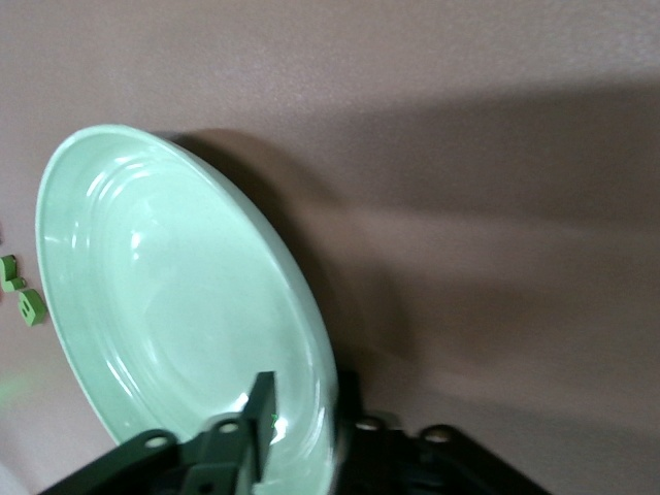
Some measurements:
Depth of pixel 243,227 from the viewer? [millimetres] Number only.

150

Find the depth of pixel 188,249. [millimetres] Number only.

173

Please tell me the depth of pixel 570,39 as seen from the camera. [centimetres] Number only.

8.7

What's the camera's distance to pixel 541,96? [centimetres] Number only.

9.3

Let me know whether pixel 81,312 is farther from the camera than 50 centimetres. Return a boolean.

False

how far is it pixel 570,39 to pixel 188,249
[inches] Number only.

5.9

